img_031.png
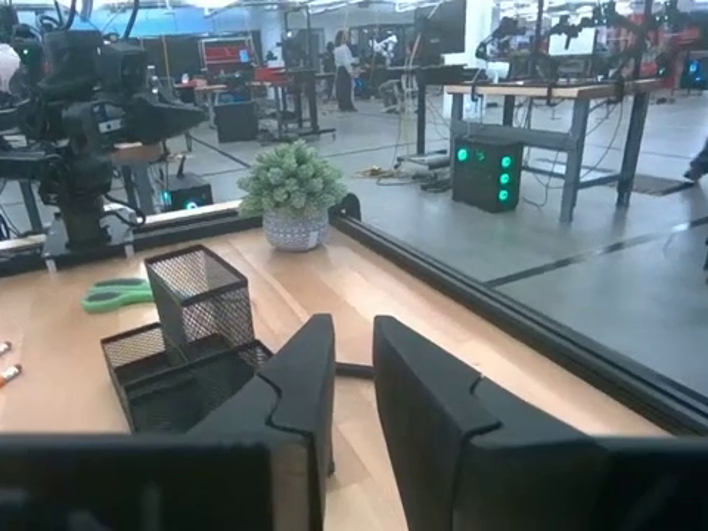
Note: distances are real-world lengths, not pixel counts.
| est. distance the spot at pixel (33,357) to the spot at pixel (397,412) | 1.6 feet |
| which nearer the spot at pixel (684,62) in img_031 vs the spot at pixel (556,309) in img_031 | the spot at pixel (556,309) in img_031 |
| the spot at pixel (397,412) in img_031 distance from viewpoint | 0.3 feet |
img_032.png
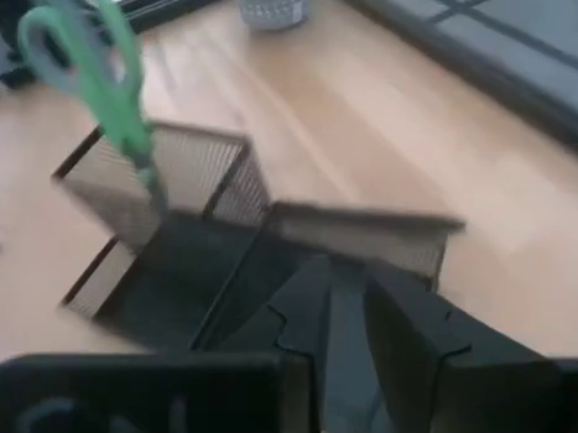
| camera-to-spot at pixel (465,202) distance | 0.9 feet |
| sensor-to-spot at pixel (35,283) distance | 1.1 feet |
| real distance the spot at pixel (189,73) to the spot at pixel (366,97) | 0.7 feet |
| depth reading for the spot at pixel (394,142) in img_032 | 1.1 feet |
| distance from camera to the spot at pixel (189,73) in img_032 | 1.6 feet |
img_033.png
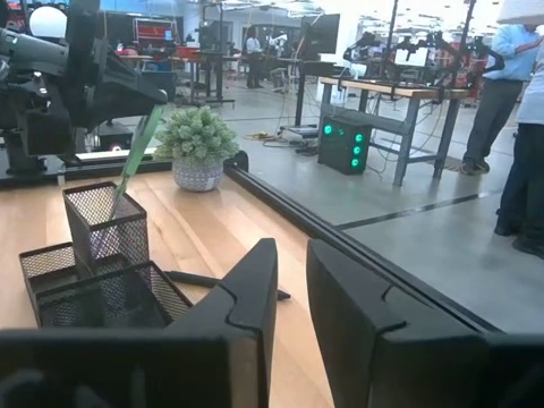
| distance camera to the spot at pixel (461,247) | 8.4 feet |
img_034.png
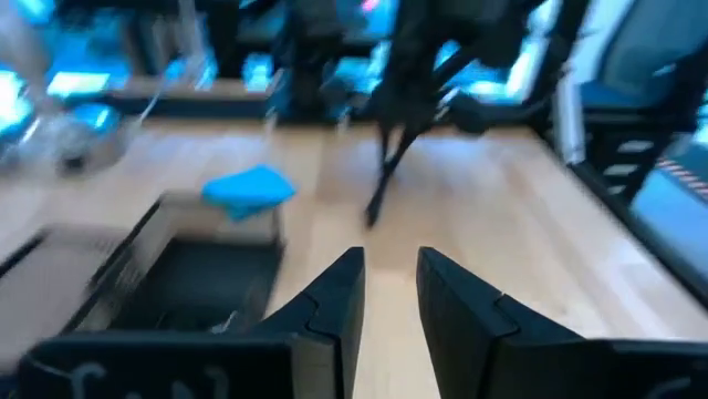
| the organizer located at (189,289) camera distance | 0.9 feet |
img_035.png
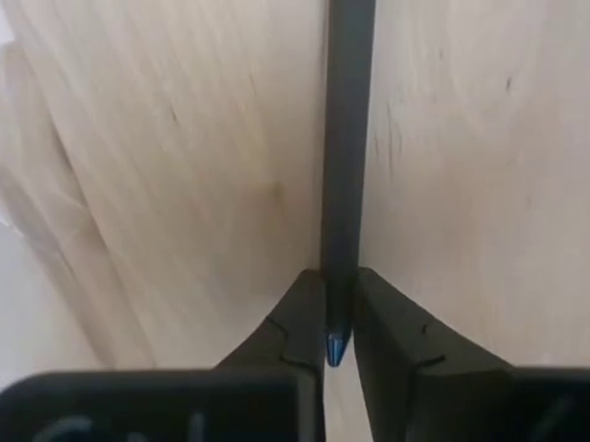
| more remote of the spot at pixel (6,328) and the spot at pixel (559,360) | the spot at pixel (559,360) |
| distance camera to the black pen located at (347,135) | 0.3 feet |
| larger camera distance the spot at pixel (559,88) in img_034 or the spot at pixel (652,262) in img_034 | the spot at pixel (559,88) in img_034 |
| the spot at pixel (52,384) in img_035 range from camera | 0.1 feet |
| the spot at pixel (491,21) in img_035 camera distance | 0.3 feet |
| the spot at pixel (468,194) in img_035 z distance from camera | 0.3 feet |
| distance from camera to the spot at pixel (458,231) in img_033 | 9.2 feet |
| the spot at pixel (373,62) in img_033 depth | 10.4 feet |
